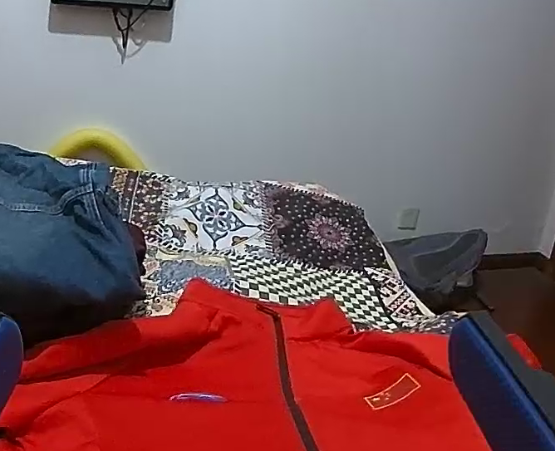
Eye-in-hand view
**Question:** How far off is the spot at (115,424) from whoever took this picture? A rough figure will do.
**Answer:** 0.43m.

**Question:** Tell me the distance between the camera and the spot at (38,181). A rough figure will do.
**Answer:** 0.56m.

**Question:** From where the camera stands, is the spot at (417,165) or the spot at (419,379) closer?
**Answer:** The spot at (419,379).

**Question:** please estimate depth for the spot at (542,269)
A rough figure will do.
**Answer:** 2.35m.

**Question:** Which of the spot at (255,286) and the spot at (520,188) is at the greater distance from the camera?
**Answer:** The spot at (520,188).

